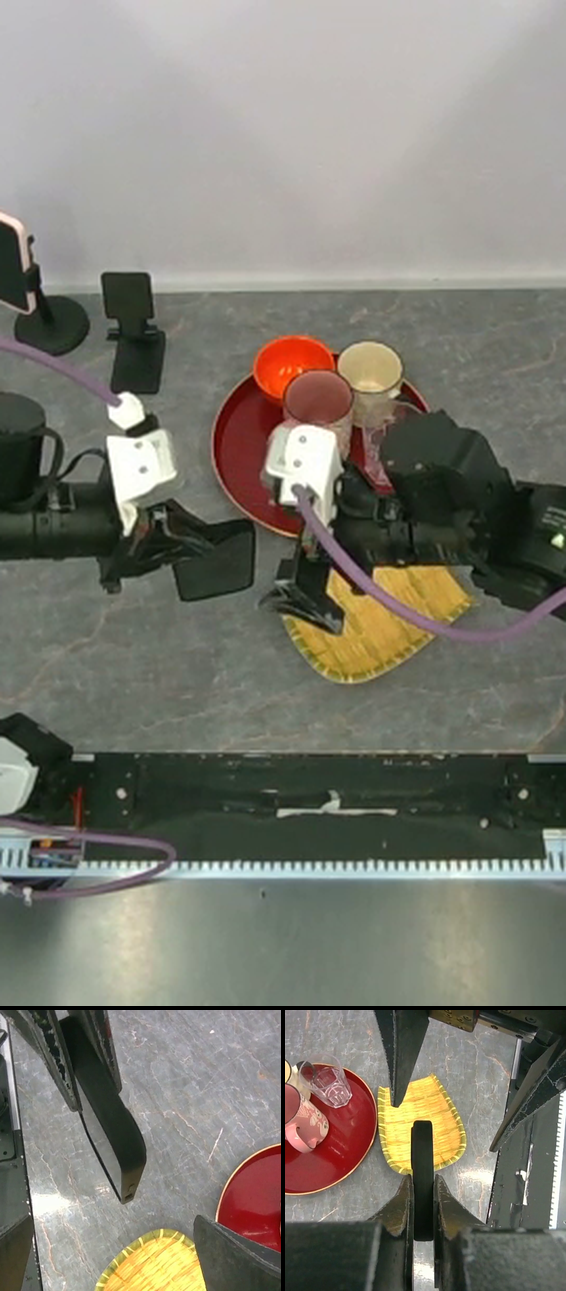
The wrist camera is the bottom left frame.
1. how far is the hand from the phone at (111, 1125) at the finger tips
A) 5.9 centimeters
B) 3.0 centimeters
A
